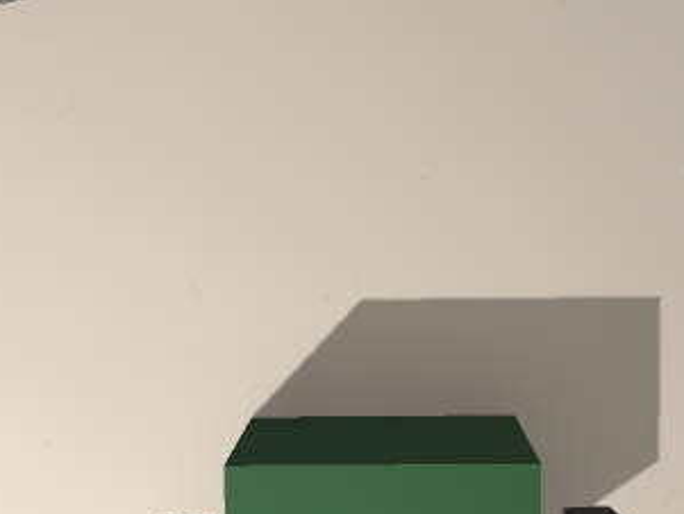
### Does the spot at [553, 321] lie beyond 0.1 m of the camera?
Yes.

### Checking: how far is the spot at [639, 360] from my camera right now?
0.335 m.

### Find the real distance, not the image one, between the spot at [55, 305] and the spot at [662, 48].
0.244 m.

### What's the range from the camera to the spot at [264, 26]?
0.331 m.

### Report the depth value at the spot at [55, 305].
0.344 m.

